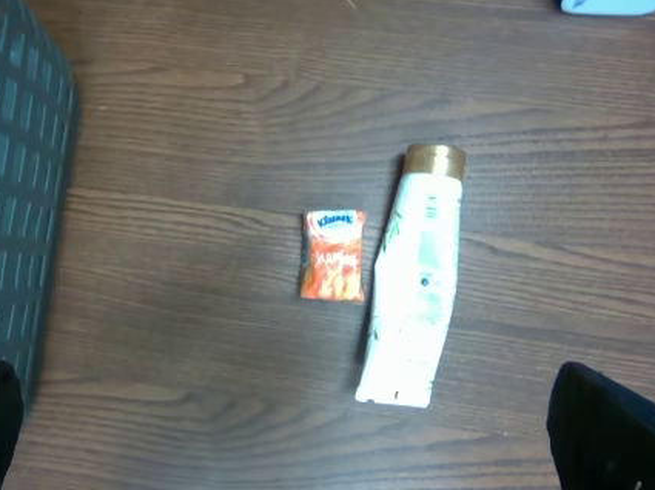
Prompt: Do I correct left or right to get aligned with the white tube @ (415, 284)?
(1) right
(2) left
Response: 1

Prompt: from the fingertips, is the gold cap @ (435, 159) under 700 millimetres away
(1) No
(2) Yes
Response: 2

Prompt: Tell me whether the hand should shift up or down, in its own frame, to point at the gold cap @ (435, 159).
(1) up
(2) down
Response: 2

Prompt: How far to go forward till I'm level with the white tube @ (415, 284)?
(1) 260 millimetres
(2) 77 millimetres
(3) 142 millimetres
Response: 1

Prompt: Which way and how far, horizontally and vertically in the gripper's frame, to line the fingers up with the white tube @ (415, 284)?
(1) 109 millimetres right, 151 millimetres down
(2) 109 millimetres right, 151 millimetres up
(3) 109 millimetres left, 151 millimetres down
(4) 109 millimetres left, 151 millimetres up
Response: 1

